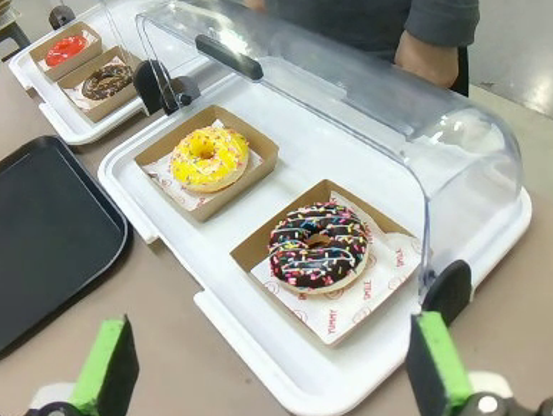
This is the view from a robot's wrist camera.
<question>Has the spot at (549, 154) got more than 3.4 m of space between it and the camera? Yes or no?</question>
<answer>No.</answer>
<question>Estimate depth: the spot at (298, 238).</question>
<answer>0.472 m.</answer>
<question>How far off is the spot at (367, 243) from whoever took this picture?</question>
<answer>0.458 m.</answer>
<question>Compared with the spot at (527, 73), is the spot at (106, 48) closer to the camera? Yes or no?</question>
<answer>Yes.</answer>
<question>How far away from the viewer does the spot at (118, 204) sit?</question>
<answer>0.589 m.</answer>
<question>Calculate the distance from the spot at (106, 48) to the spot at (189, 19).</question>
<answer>0.493 m.</answer>
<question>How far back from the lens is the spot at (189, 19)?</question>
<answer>0.479 m.</answer>
